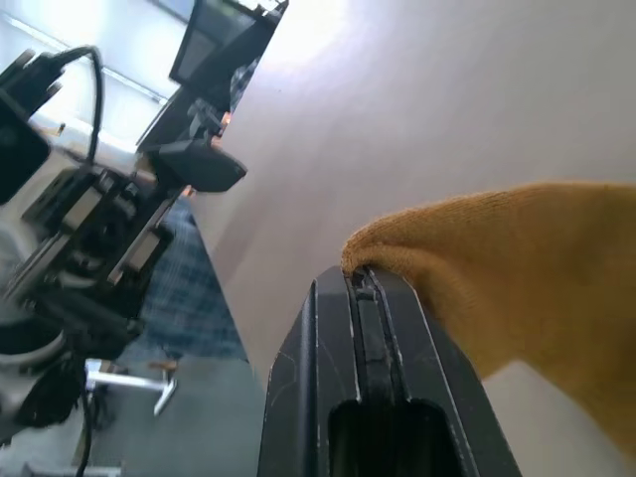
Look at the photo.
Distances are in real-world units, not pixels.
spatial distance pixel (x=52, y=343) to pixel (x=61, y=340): 7 millimeters
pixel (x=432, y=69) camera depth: 265 millimeters
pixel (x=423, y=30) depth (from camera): 288 millimeters
